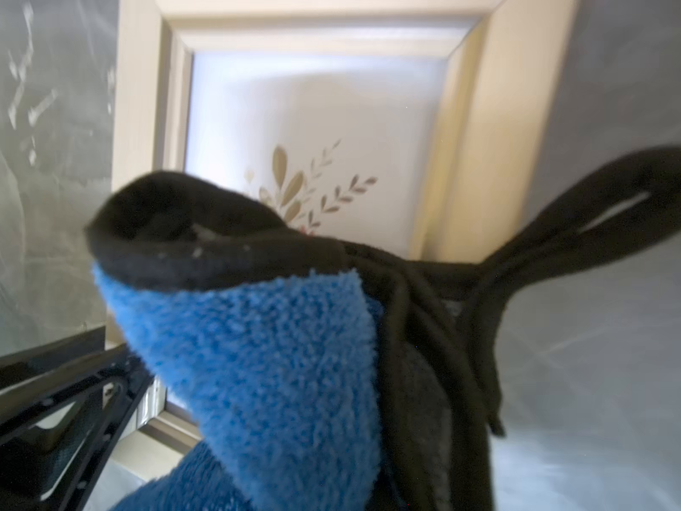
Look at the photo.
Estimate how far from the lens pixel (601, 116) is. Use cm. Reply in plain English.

Roughly 8.7 cm.

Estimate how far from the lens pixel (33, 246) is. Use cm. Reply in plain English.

Roughly 16.0 cm.

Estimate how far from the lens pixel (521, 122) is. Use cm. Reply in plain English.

Roughly 8.6 cm.

